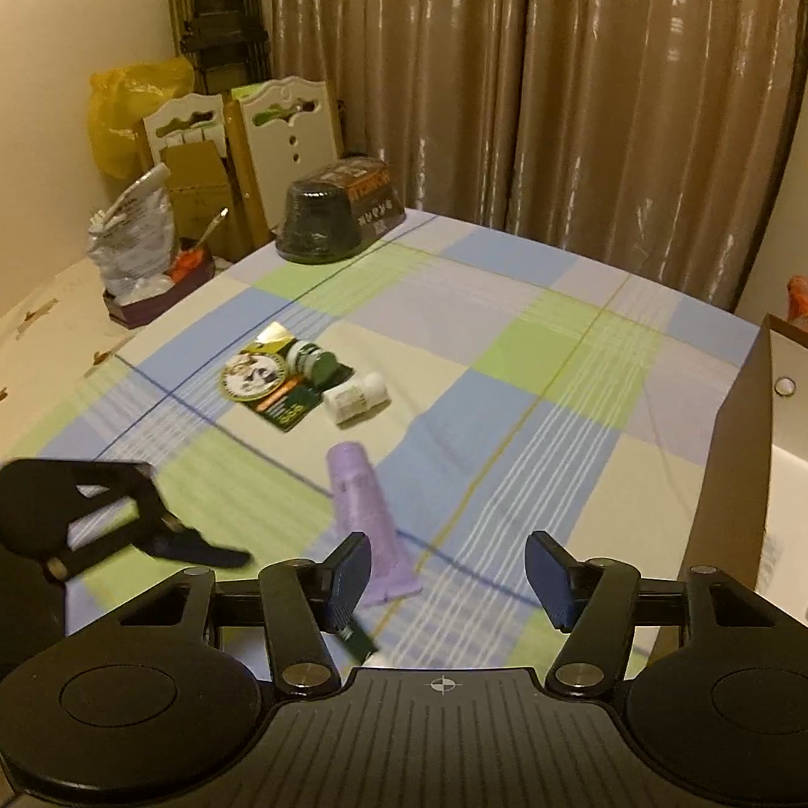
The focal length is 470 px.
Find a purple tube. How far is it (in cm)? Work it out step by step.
Pixel: (364, 517)
Endpoints: (336, 531), (391, 514)
Size in the image = sqrt((391 - 336)**2 + (531 - 514)**2) = 58 px
Real size ~ 3.7 cm
Depth = focal length * real size / size in the image = 470 * 3.7 / 58 = 30.0 cm
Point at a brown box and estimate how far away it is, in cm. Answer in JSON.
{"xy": [737, 471], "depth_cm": 23.4}
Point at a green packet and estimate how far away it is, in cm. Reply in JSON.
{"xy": [283, 387], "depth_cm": 38.1}
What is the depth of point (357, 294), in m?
0.48
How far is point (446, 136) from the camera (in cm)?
131.4
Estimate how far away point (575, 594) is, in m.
0.09
